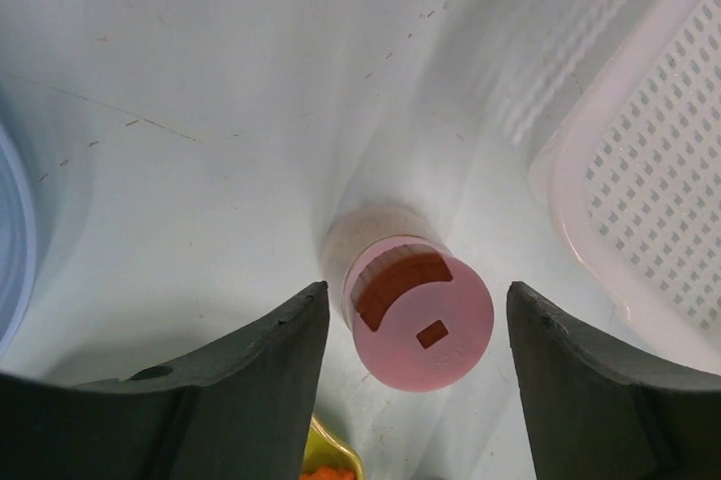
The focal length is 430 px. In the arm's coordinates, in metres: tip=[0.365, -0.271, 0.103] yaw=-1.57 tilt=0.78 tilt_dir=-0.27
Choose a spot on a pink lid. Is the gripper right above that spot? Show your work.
Pink lid: at (419, 320)
Spot straight below the gripper: (416, 295)
Offset right in the picture ≈ -0.003 m
Offset up in the picture ≈ -0.005 m
Picture right, in the arm's axes = (cos(yaw), sin(yaw)) = (cos(-1.57), sin(-1.57)) = (0.001, -1.000)
Picture up, in the arm's axes = (-sin(yaw), cos(yaw)) = (1.000, 0.001)
Move = offset right × picture right + offset up × picture up = -0.003 × (0.001, -1.000) + (-0.005) × (1.000, 0.001) = (-0.005, 0.003) m
Goal = tip + move = (0.365, -0.271) + (-0.005, 0.003) = (0.360, -0.268) m
Length of the move = √((-0.005)² + 0.003²) = 0.006 m
Lined up (within 0.02 m)? 0.006 < 0.02, so yes
